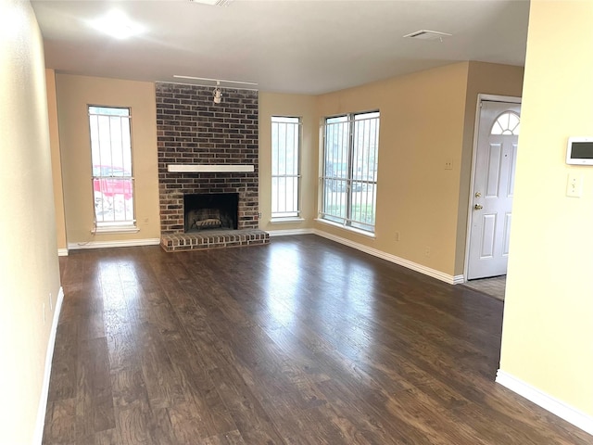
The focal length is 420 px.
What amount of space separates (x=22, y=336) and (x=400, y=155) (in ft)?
15.1

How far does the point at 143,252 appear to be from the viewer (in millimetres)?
5996

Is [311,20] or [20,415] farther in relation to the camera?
[311,20]

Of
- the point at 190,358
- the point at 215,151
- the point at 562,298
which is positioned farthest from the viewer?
the point at 215,151

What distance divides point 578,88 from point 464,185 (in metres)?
2.43

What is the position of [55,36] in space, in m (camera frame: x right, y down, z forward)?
(-2.16, -1.66, 3.77)

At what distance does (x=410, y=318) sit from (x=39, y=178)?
311 cm

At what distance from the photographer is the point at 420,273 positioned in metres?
5.10

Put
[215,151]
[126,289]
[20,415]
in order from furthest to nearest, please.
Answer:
1. [215,151]
2. [126,289]
3. [20,415]

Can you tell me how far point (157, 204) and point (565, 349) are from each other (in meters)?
5.66

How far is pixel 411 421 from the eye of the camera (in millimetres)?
2256

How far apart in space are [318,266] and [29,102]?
3.63 metres

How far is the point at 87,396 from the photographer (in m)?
2.44

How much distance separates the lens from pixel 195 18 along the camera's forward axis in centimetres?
318

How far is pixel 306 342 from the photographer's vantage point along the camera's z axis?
3.18 meters

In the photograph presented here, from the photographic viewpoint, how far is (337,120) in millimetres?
7043

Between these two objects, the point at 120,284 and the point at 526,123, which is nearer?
the point at 526,123

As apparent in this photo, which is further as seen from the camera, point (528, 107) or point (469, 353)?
point (469, 353)

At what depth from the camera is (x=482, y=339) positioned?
327 cm

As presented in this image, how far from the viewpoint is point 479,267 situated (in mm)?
4855

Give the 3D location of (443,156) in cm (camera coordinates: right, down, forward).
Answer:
(165, -75, 475)

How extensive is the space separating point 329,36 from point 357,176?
3.16 metres

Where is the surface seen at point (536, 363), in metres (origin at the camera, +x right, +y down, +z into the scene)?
(1.40, 0.83, 2.46)
